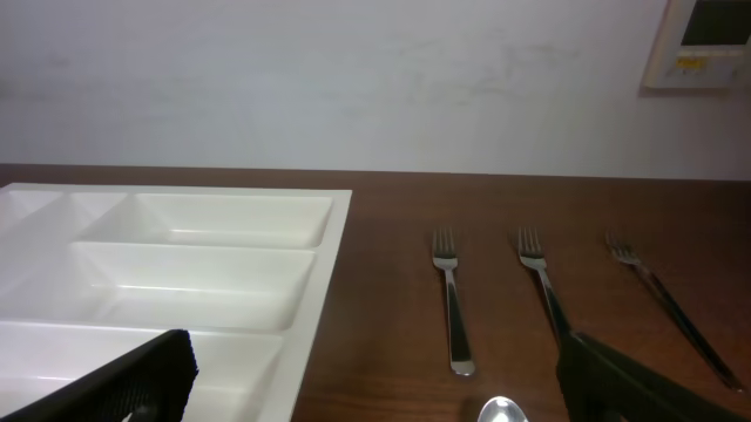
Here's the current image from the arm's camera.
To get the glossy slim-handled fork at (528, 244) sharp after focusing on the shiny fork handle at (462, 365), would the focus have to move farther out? yes
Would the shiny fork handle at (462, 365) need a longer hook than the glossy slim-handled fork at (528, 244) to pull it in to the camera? no
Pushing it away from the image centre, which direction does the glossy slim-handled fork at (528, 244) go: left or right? right
